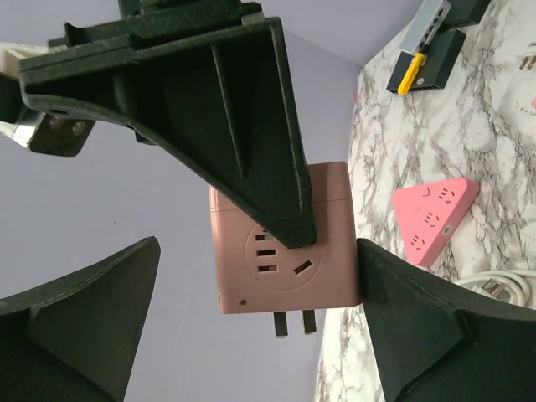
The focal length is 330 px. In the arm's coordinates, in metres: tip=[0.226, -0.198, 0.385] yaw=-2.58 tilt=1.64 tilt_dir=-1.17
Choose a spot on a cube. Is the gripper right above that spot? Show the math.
Cube: at (289, 251)
Where the gripper would land: right of the picture
Error right in the picture ≈ 0.015 m (as if seen from straight overhead; perspective puts the point's pixel left of the landing spot)
Error up in the picture ≈ -0.013 m
Picture right, in the arm's axes = (cos(yaw), sin(yaw)) = (cos(-2.58), sin(-2.58)) = (-0.846, -0.533)
Picture up, in the arm's axes = (-sin(yaw), cos(yaw)) = (0.533, -0.846)
Move = error right · picture right + error up · picture up = 0.015 · (-0.846, -0.533) + (-0.013) · (0.533, -0.846) = (-0.020, 0.003) m
Target = tip + move = (0.226, -0.198) + (-0.020, 0.003) = (0.206, -0.195) m
Distance to move = √((-0.020)² + 0.003²) = 0.02022 m
Lined up (within 0.02 m)? 0.02022 ≥ 0.02, so no
